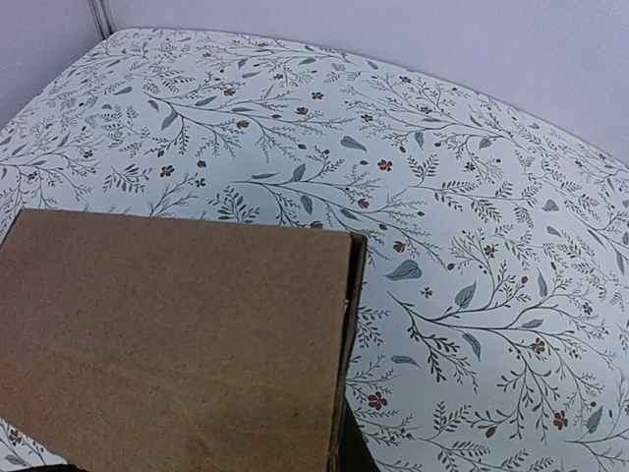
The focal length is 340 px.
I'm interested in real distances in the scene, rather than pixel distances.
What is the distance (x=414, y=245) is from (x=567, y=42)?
393 millimetres

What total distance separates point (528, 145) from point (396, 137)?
20.8cm

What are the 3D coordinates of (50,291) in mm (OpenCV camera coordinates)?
(-64, 14, 63)

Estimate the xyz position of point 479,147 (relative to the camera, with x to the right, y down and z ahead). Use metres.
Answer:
(0.208, -0.111, 0.384)

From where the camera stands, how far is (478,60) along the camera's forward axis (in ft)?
1.383

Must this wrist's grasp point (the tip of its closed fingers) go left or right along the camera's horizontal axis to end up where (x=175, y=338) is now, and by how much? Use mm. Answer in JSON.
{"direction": "left", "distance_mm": 27}

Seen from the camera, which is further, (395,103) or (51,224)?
(395,103)

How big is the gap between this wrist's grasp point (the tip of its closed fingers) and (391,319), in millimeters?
182

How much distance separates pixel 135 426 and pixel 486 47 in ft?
1.800

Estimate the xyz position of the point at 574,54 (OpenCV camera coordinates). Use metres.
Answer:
(0.378, -0.262, 0.339)

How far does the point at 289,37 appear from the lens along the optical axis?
501 millimetres

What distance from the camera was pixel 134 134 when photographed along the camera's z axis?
1.196ft

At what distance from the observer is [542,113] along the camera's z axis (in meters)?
0.439

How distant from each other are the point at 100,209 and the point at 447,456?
39.4 cm

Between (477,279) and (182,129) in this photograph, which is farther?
(182,129)

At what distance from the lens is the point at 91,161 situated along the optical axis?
0.339m

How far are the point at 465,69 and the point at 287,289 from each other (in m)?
0.520

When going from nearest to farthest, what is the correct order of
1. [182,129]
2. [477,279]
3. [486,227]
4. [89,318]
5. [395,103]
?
[89,318]
[477,279]
[486,227]
[182,129]
[395,103]

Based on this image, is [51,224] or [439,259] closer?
[51,224]

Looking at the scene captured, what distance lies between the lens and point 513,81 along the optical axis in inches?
16.56

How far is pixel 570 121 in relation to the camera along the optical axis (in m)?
0.423

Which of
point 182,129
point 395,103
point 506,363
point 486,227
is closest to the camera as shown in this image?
point 506,363

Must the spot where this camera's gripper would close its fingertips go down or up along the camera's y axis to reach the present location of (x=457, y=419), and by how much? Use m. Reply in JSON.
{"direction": "down", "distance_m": 0.093}

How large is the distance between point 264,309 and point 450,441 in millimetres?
239

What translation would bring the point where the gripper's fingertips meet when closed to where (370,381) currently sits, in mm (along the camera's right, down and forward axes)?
(40, 59, 143)

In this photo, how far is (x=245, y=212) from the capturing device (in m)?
0.310

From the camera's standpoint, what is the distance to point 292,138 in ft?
1.203
